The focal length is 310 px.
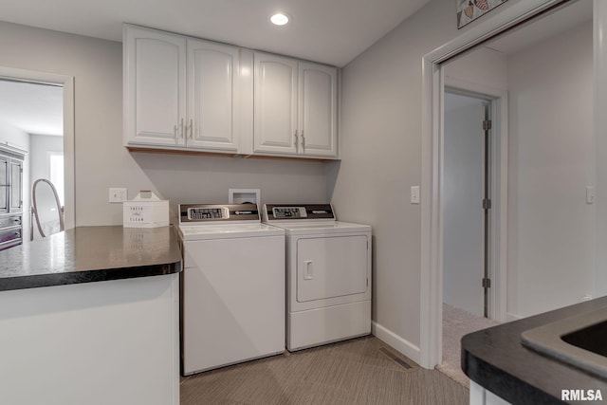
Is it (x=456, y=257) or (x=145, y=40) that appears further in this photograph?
(x=456, y=257)

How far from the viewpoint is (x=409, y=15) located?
2.04m

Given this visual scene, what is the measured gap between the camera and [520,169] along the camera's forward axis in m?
2.55

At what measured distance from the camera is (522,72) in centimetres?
255

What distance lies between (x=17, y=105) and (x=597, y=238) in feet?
17.5

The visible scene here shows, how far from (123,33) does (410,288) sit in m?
2.62

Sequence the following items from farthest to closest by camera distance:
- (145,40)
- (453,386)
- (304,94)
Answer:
(304,94)
(145,40)
(453,386)

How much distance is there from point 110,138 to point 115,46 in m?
0.70

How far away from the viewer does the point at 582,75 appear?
7.18 ft

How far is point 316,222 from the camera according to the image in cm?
280

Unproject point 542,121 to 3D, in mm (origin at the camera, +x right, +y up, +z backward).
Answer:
(1863, 630, -2410)

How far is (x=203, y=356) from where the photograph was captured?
1930 millimetres

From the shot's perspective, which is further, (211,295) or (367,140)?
(367,140)

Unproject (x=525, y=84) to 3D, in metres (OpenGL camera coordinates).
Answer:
(1.82, 0.96, -2.52)

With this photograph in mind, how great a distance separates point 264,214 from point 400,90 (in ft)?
4.80

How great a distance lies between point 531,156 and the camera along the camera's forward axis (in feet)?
8.12

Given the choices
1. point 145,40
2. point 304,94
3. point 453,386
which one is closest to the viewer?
point 453,386

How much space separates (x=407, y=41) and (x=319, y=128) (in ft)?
3.17

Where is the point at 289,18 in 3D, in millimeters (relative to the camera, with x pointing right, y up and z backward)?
(-92, 1226, -2057)

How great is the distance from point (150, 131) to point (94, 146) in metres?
0.55

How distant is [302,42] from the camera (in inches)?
93.3

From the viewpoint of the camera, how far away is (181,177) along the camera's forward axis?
2586 mm

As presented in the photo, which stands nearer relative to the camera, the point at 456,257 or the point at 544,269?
the point at 544,269
